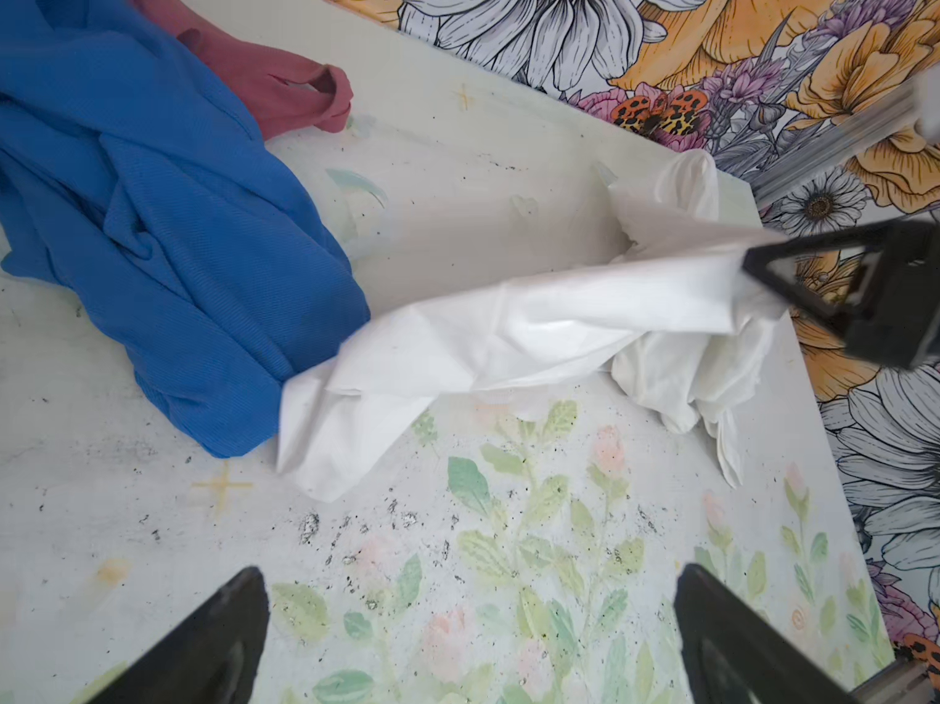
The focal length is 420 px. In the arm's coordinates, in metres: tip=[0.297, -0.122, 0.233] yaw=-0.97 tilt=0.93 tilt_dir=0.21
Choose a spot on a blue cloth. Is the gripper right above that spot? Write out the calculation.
Blue cloth: pixel (63, 116)
Where the gripper would land: (323, 552)
Offset right in the image ≈ -0.163 m
Offset up in the image ≈ 0.200 m
Image right, in the arm's axes = (cos(yaw), sin(yaw)) = (cos(-0.97), sin(-0.97)) = (0.565, -0.825)
Image up, in the arm's axes = (-sin(yaw), cos(yaw)) = (0.825, 0.565)
Move = offset right · image right + offset up · image up = -0.163 · (0.565, -0.825) + 0.200 · (0.825, 0.565) = (0.073, 0.247) m
Target = tip + move = (0.297, -0.122) + (0.073, 0.247) = (0.370, 0.125) m
Distance to move = √(0.073² + 0.247²) = 0.258 m
Lined up (within 0.02 m)? 0.258 ≥ 0.02, so no
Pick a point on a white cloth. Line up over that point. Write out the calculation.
White cloth: pixel (523, 332)
Where the gripper would land: (323, 552)
Offset right in the image ≈ 0.087 m
Offset up in the image ≈ 0.120 m
Image right, in the arm's axes = (cos(yaw), sin(yaw)) = (cos(-0.97), sin(-0.97)) = (0.565, -0.825)
Image up, in the arm's axes = (-sin(yaw), cos(yaw)) = (0.825, 0.565)
Move = offset right · image right + offset up · image up = 0.087 · (0.565, -0.825) + 0.120 · (0.825, 0.565) = (0.148, -0.004) m
Target = tip + move = (0.297, -0.122) + (0.148, -0.004) = (0.445, -0.126) m
Distance to move = √(0.148² + (-0.004)²) = 0.148 m
Already lined up (within 0.02 m)? 0.148 ≥ 0.02, so no
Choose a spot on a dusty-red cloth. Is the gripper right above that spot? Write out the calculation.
Dusty-red cloth: pixel (298, 93)
Where the gripper would land: (323, 552)
Offset right in the image ≈ -0.062 m
Offset up in the image ≈ 0.319 m
Image right, in the arm's axes = (cos(yaw), sin(yaw)) = (cos(-0.97), sin(-0.97)) = (0.565, -0.825)
Image up, in the arm's axes = (-sin(yaw), cos(yaw)) = (0.825, 0.565)
Move = offset right · image right + offset up · image up = -0.062 · (0.565, -0.825) + 0.319 · (0.825, 0.565) = (0.228, 0.231) m
Target = tip + move = (0.297, -0.122) + (0.228, 0.231) = (0.525, 0.109) m
Distance to move = √(0.228² + 0.231²) = 0.325 m
Lined up (within 0.02 m)? 0.325 ≥ 0.02, so no
